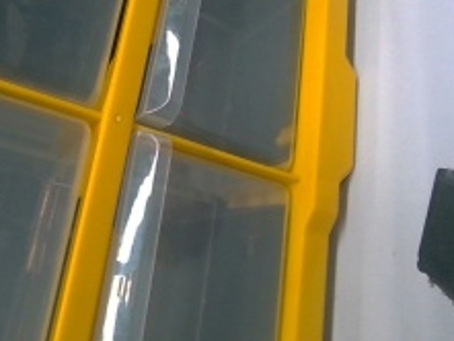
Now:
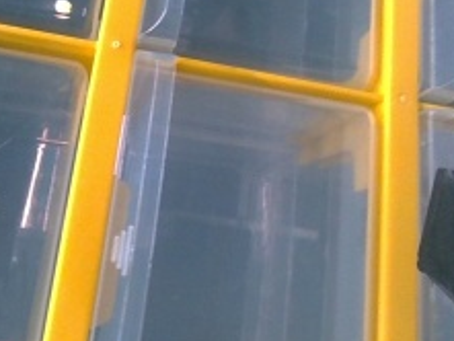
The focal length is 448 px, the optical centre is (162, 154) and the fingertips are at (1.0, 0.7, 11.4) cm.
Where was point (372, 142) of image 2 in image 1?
[85, 154]
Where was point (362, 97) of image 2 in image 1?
[83, 112]
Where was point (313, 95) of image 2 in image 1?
[36, 104]
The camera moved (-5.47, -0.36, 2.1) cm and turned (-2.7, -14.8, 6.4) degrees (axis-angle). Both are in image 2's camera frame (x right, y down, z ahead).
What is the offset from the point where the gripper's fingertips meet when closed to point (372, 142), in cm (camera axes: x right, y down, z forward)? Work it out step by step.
Same point in image 1: (85, 154)
Lens distortion: small
With the camera's turn undone = (85, 154) rotated by (2.7, 14.8, -6.4) degrees = (201, 135)
Parallax in x = 201 - 372 = -171 px
Pixels from centre = 201 - 162 = 39 px
Depth = (focal length × move right - pixels from centre × move ahead) / parallax = (448 × (-5.47) - 39 × 2.1) / (-171) = (-2450.56 - 81.9) / (-171) = -2532.46 / (-171) = 14.8 cm
Right of the camera = (x - centre x) × depth / focal length = (372 - 162) × 14.8 / 448 = 6.9 cm
Down from the camera = (y - centre y) × depth / focal length = (142 - 154) × 14.8 / 448 = -0.4 cm
From the fingertips = (right, down, depth) - fingertips = (6.9, -0.4, 14.8) - (1.0, 0.7, 11.4) = (5.9, -1.1, 3.4) cm
Between the fingers? no
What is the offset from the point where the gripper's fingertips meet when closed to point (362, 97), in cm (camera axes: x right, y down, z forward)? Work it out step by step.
Same point in image 1: (83, 112)
Lens distortion: small
With the camera's turn undone = (83, 112) rotated by (2.7, 14.8, -6.4) degrees = (194, 94)
Parallax in x = 194 - 362 = -168 px
Pixels from centre = 194 - 162 = 32 px
Depth = (focal length × move right - pixels from centre × move ahead) / parallax = (448 × (-5.47) - 32 × 2.1) / (-168) = (-2450.56 - 67.2) / (-168) = -2517.76 / (-168) = 15.0 cm
Right of the camera = (x - centre x) × depth / focal length = (362 - 162) × 15.0 / 448 = 6.7 cm
Down from the camera = (y - centre y) × depth / focal length = (97 - 154) × 15.0 / 448 = -1.9 cm
From the fingertips = (right, down, depth) - fingertips = (6.7, -1.9, 15.0) - (1.0, 0.7, 11.4) = (5.7, -2.6, 3.6) cm
Between the fingers? no
